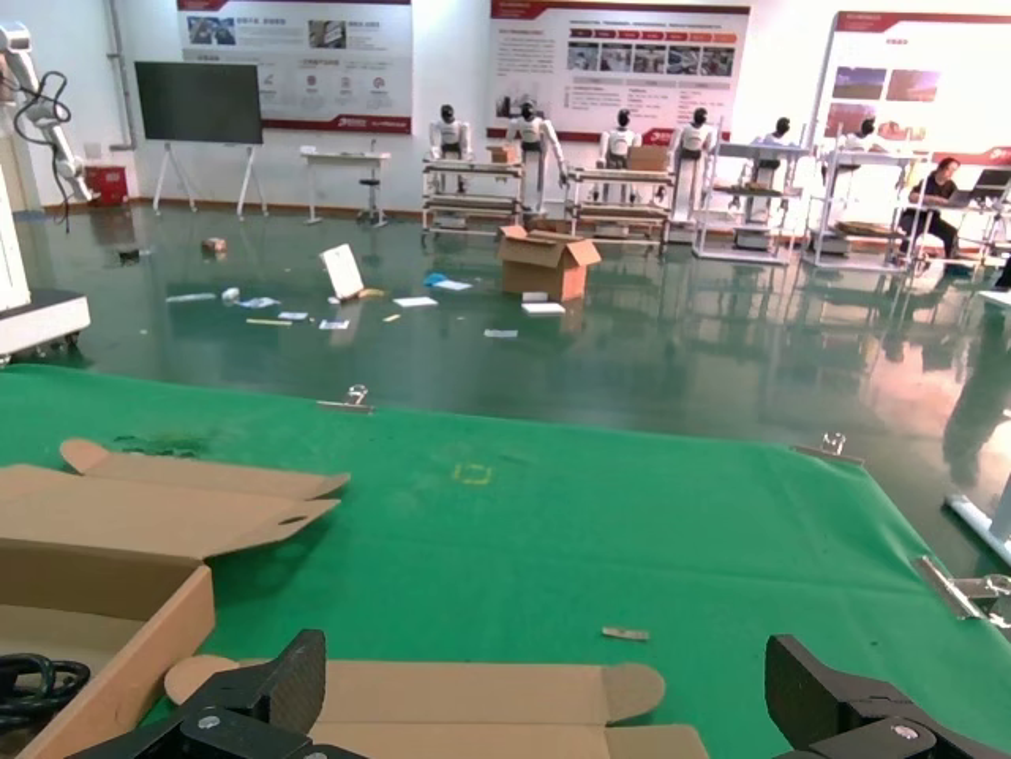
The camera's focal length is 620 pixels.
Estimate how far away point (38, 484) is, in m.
0.552
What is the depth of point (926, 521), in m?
2.057
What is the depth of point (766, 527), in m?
0.588
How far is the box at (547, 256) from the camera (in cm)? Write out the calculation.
Physical size ~ 40.3 cm
Edges: (542, 292), (552, 232)
Apparent size = sqrt((552 - 542)**2 + (292 - 232)**2) = 61 px
Depth = focal length * physical size / apparent size = 620 * 40.3 / 61 = 409.6 cm
